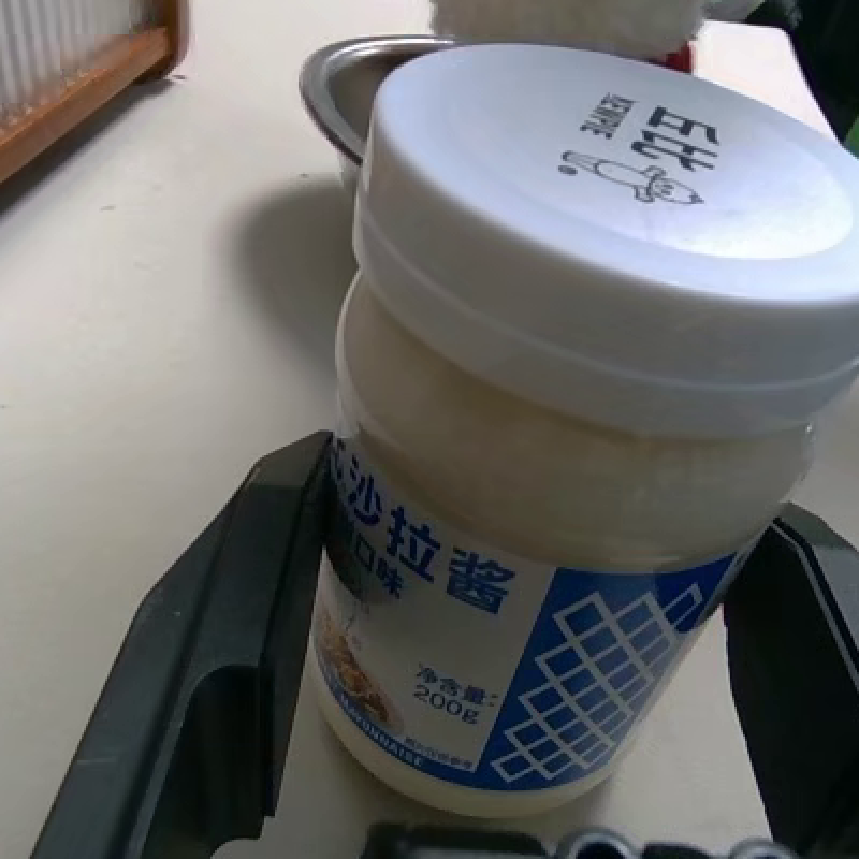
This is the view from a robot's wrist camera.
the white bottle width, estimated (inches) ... 1.8
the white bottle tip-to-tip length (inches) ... 3.9
